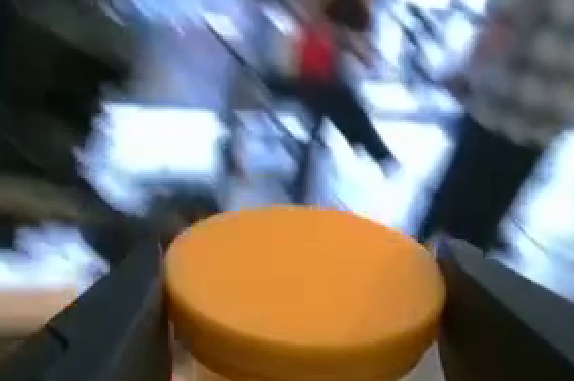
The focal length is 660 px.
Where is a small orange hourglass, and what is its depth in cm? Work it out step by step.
Position in the image: (305, 286)
Endpoints: (193, 362), (416, 362)
Apparent span = 416 − 193 = 223 px
Real span ≈ 3.2 cm
Distance = focal length × real span / apparent span = 660 × 3.2 / 223 = 9.5 cm
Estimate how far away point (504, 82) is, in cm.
226.4
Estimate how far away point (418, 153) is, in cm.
313.6
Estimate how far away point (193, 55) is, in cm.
311.3
